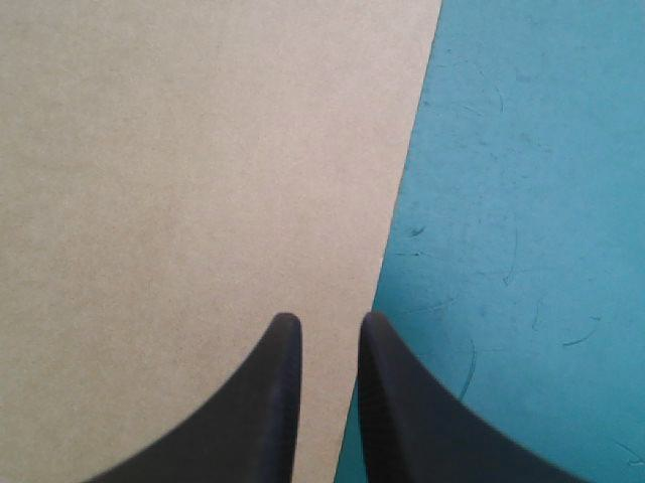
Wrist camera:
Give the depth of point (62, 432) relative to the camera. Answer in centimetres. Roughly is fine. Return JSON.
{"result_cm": 24}
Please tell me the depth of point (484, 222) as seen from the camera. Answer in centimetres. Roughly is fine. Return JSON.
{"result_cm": 23}
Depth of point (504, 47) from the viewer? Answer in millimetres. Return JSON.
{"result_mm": 241}
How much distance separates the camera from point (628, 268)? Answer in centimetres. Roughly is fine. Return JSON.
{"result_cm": 23}
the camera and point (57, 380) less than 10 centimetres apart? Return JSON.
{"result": false}
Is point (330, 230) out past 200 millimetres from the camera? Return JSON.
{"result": true}
